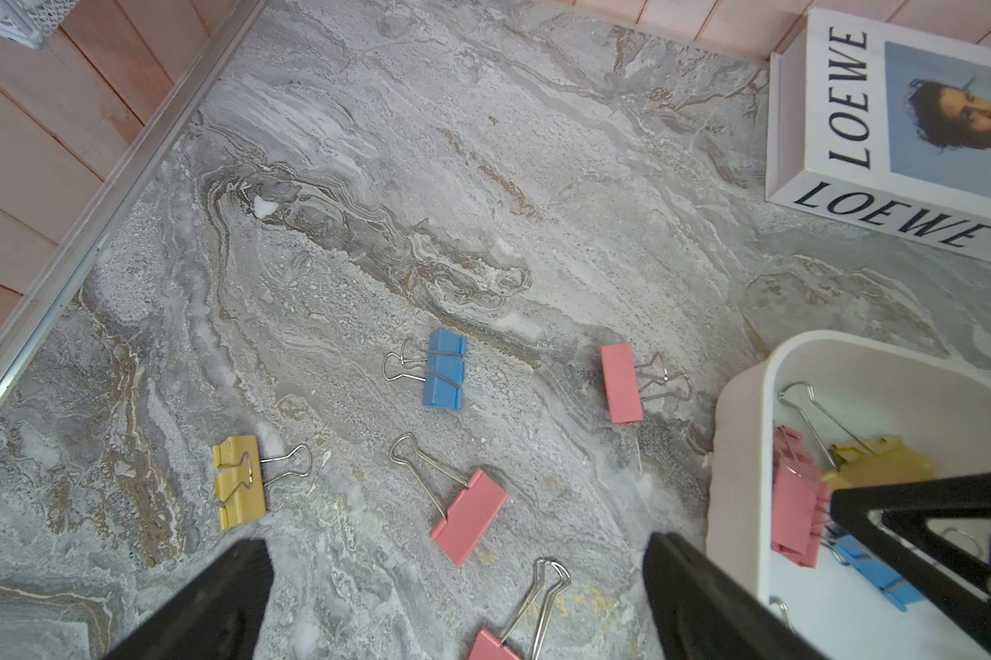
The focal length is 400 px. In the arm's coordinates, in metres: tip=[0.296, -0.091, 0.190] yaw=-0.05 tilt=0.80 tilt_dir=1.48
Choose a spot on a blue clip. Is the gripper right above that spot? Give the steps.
Blue clip: pixel (445, 376)
Going straight down, the gripper lands at: (445, 500)
Error right in the image ≈ -0.002 m
Error up in the image ≈ 0.074 m
Image right, in the arm's axes = (cos(yaw), sin(yaw)) = (cos(-0.05), sin(-0.05)) = (0.999, -0.050)
Image up, in the arm's axes = (-sin(yaw), cos(yaw)) = (0.050, 0.999)
Move = error right · image right + error up · image up = -0.002 · (0.999, -0.050) + 0.074 · (0.050, 0.999) = (0.002, 0.074) m
Target = tip + move = (0.296, -0.091) + (0.002, 0.074) = (0.298, -0.017) m
Length of the move = √(0.002² + 0.074²) = 0.074 m
Lined up (within 0.02 m)? 0.074 ≥ 0.02, so no
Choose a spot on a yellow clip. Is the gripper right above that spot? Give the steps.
Yellow clip: pixel (240, 484)
Going straight down, the gripper lands at: (445, 500)
Error right in the image ≈ -0.128 m
Error up in the image ≈ 0.010 m
Image right, in the arm's axes = (cos(yaw), sin(yaw)) = (cos(-0.05), sin(-0.05)) = (0.999, -0.050)
Image up, in the arm's axes = (-sin(yaw), cos(yaw)) = (0.050, 0.999)
Move = error right · image right + error up · image up = -0.128 · (0.999, -0.050) + 0.010 · (0.050, 0.999) = (-0.127, 0.016) m
Target = tip + move = (0.296, -0.091) + (-0.127, 0.016) = (0.169, -0.075) m
Length of the move = √((-0.127)² + 0.016²) = 0.128 m
Lined up (within 0.02 m)? 0.128 ≥ 0.02, so no
